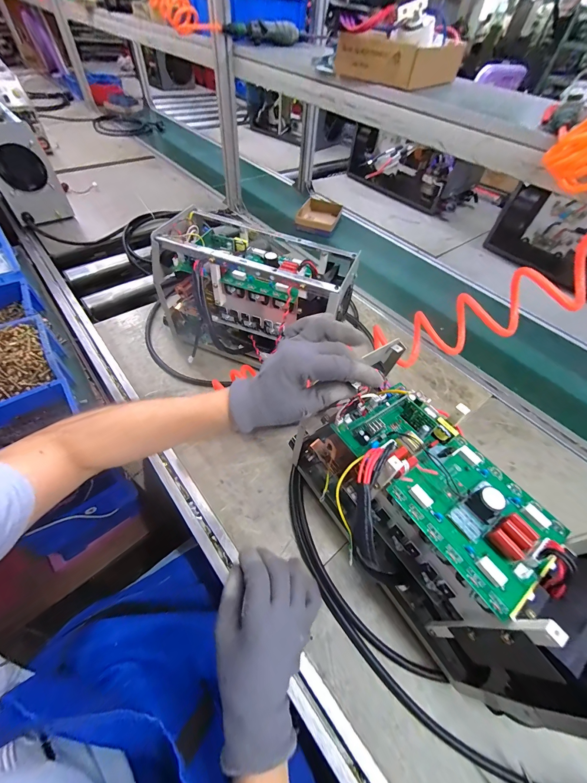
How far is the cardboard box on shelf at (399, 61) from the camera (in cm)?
60.0
